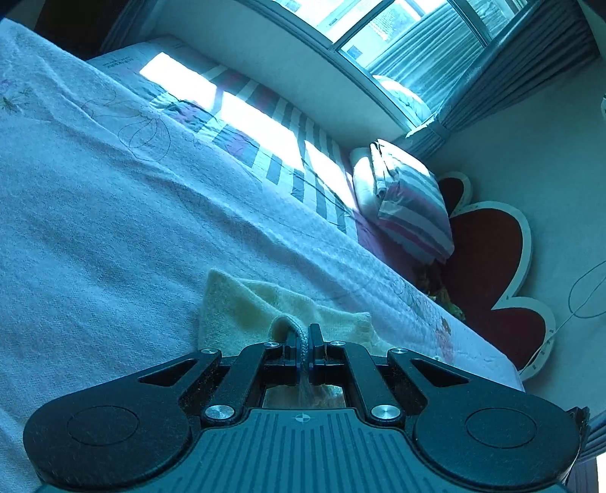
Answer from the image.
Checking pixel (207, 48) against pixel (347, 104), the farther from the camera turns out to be pixel (347, 104).
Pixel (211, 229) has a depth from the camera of 17.9 centimeters.
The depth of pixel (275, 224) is 22.8 centimeters.
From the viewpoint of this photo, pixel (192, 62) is 102.8 centimeters away.
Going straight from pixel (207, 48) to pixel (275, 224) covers 158.8 centimeters.
